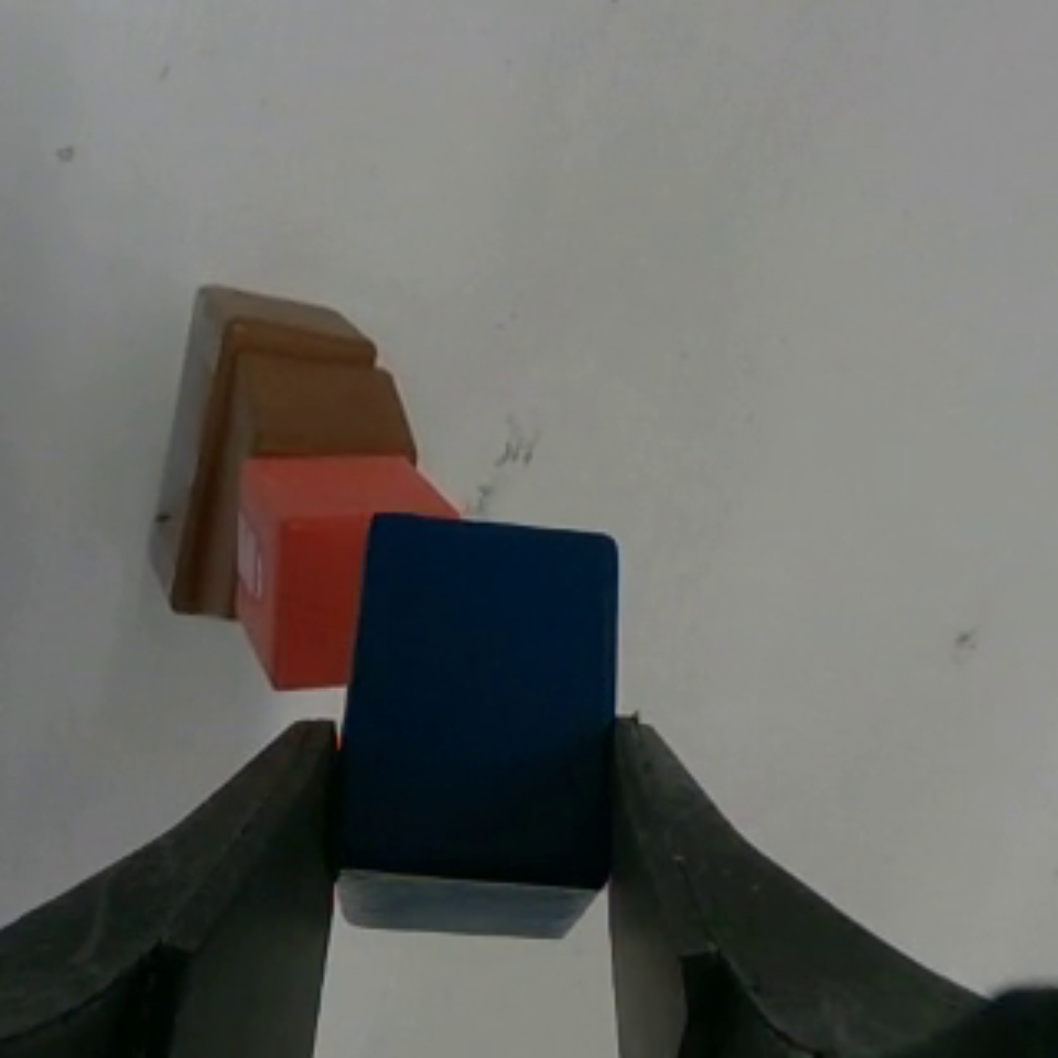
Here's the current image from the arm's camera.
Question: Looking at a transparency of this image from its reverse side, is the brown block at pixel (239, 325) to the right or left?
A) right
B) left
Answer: A) right

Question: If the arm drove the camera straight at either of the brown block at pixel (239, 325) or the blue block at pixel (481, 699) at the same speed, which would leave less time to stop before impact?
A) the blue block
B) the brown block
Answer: A) the blue block

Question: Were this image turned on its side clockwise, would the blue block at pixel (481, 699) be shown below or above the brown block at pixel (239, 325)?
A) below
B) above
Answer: A) below

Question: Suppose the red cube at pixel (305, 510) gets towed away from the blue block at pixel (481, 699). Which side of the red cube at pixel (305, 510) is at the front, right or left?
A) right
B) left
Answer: B) left

